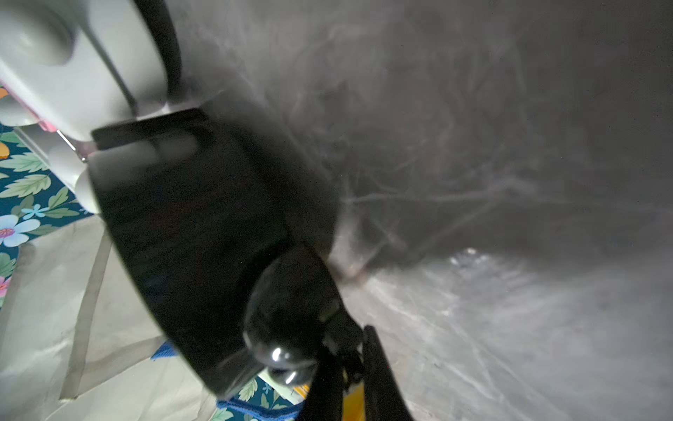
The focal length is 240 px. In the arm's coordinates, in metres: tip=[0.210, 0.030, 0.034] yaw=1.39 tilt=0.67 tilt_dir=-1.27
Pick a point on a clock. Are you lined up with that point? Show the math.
Clock: at (203, 225)
Where the gripper would land if lowered straight down: (381, 284)
Gap right in the picture ≈ -0.051 m
Gap up in the picture ≈ 0.041 m
Picture right, in the arm's axes = (cos(yaw), sin(yaw)) = (cos(1.39), sin(1.39)) = (0.180, 0.984)
Picture up, in the arm's axes = (-sin(yaw), cos(yaw)) = (-0.984, 0.180)
Move = gap right · picture right + gap up · picture up = -0.051 · (0.180, 0.984) + 0.041 · (-0.984, 0.180) = (-0.050, -0.043) m
New position = tip + move = (0.210, 0.030) + (-0.050, -0.043) = (0.160, -0.013) m
Distance to move = √((-0.050)² + (-0.043)²) = 0.066 m
Lined up (within 0.02 m)? 0.066 ≥ 0.02, so no
